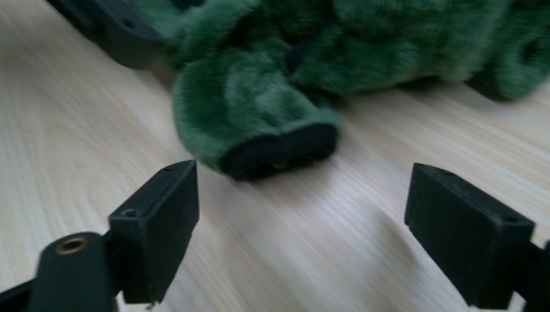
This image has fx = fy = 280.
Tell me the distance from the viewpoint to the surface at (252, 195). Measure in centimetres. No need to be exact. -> 12 centimetres
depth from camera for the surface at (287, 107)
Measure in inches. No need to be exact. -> 5 inches
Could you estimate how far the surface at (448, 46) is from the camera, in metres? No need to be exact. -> 0.10 metres
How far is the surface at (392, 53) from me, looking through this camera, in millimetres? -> 108 millimetres
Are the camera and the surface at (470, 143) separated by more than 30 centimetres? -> no
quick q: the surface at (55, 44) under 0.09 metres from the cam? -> no
